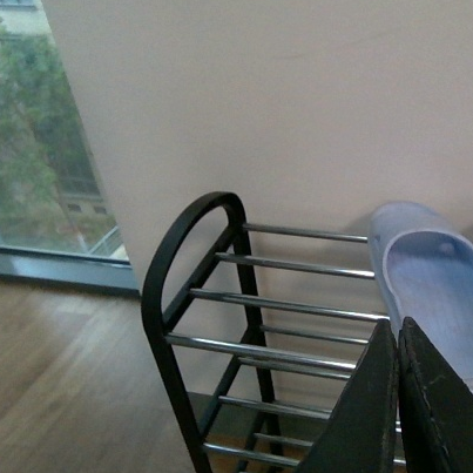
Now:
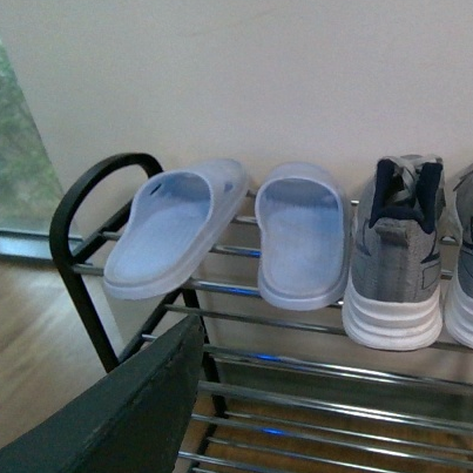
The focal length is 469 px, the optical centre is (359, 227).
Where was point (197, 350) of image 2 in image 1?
on the gripper
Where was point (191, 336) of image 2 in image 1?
on the gripper
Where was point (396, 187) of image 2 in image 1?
moved
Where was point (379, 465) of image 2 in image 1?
out of view
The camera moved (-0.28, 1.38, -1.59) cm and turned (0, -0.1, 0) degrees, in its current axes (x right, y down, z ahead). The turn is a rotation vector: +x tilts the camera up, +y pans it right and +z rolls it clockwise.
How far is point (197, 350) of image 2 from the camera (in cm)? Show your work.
Match in image 1: it moves with the camera, so can't triangulate
Depth by eye ~ 9.6 cm
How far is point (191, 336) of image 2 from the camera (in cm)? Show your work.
Match in image 1: it moves with the camera, so can't triangulate
Depth by eye ~ 9.2 cm
